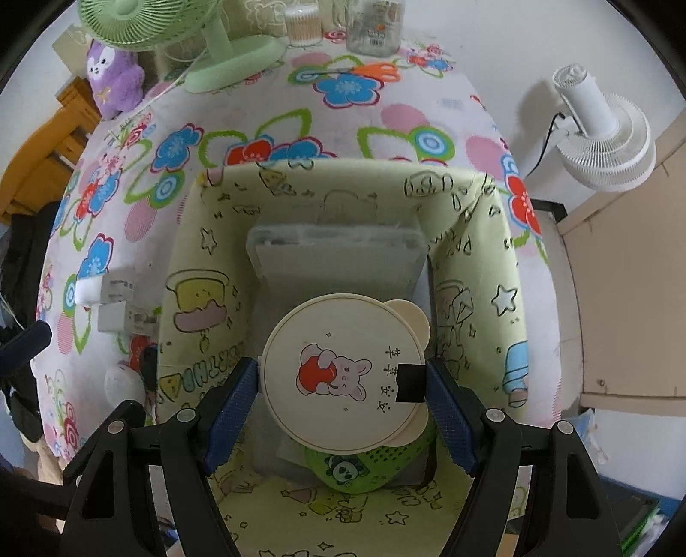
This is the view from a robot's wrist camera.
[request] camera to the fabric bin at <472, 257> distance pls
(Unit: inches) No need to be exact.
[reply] 5 in.
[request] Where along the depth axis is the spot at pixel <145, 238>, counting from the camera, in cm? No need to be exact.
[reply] 22 cm.
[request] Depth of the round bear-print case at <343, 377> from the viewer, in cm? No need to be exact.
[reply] 11 cm.
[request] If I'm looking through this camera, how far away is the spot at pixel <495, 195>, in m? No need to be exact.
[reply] 0.10 m.
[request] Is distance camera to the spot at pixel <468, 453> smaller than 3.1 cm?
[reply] No.
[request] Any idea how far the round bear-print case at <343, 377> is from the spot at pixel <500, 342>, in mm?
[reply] 70 mm.
